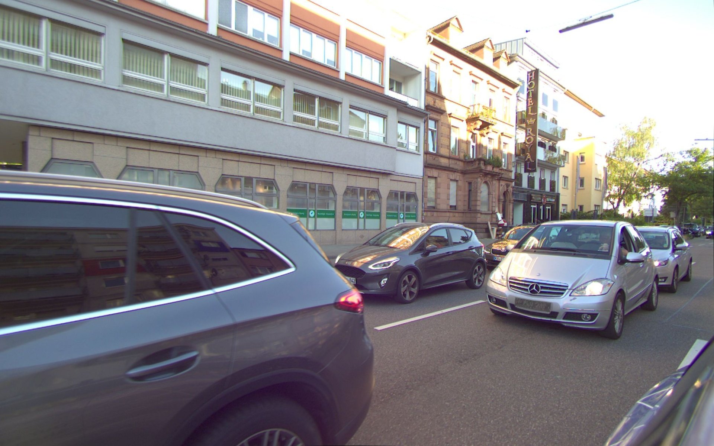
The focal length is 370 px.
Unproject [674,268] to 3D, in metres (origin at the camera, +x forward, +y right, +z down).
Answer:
(8.17, 7.13, 1.06)

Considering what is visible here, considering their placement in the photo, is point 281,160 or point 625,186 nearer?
point 281,160

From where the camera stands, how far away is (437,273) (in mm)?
7414

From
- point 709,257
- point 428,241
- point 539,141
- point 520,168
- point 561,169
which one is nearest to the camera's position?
point 428,241

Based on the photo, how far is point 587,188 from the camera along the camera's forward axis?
41857mm

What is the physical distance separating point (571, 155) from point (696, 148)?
1277 centimetres

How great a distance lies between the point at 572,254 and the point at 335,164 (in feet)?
48.6

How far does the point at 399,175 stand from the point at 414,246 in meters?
15.6

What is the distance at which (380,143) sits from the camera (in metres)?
20.8

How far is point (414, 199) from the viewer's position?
79.3ft

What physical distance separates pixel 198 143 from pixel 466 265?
11.1 meters

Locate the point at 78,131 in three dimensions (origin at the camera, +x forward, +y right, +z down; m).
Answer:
(11.96, -8.88, -2.73)

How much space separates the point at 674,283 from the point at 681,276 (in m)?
0.62

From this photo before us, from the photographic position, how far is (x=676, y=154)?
42193 mm

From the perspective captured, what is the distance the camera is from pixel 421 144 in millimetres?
23754

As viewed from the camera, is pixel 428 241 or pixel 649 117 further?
pixel 649 117

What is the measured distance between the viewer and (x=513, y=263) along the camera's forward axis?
5.75 m

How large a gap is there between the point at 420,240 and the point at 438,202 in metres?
18.7

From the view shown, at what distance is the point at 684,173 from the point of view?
41.9 metres

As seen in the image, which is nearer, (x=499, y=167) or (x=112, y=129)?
(x=112, y=129)

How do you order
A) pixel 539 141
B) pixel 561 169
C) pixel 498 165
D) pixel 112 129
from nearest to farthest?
pixel 112 129 < pixel 498 165 < pixel 539 141 < pixel 561 169

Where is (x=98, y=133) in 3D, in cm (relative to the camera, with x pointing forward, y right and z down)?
(1234, -847, -273)

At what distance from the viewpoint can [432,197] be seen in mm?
25195
